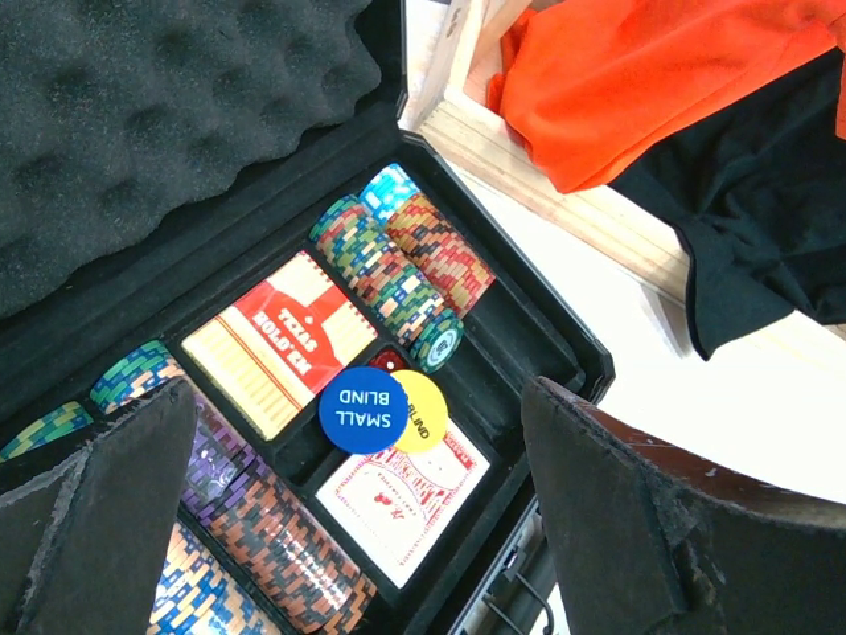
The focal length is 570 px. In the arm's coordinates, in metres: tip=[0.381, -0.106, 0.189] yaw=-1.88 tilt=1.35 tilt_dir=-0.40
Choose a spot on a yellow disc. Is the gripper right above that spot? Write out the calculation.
Yellow disc: at (423, 435)
Going straight down, the gripper lands at: (247, 476)
Offset right in the picture ≈ 0.101 m
Offset up in the picture ≈ 0.033 m
Picture right, in the arm's axes = (cos(yaw), sin(yaw)) = (cos(-1.88), sin(-1.88)) = (-0.304, -0.953)
Picture up, in the arm's axes = (-sin(yaw), cos(yaw)) = (0.953, -0.304)
Move = offset right × picture right + offset up × picture up = 0.101 × (-0.304, -0.953) + 0.033 × (0.953, -0.304) = (0.001, -0.106) m
New position = tip + move = (0.381, -0.106) + (0.001, -0.106) = (0.382, -0.212) m
Length of the move = √(0.001² + (-0.106)²) = 0.106 m
Lined up (within 0.02 m)? 0.106 ≥ 0.02, so no
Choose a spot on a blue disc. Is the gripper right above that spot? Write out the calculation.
Blue disc: at (365, 404)
Going straight down, the gripper lands at: (247, 476)
Offset right in the picture ≈ 0.064 m
Offset up in the picture ≈ 0.046 m
Picture right, in the arm's axes = (cos(yaw), sin(yaw)) = (cos(-1.88), sin(-1.88)) = (-0.304, -0.953)
Picture up, in the arm's axes = (-sin(yaw), cos(yaw)) = (0.953, -0.304)
Move = offset right × picture right + offset up × picture up = 0.064 × (-0.304, -0.953) + 0.046 × (0.953, -0.304) = (0.024, -0.075) m
New position = tip + move = (0.381, -0.106) + (0.024, -0.075) = (0.405, -0.181) m
Length of the move = √(0.024² + (-0.075)²) = 0.079 m
Lined up (within 0.02 m)? 0.079 ≥ 0.02, so no
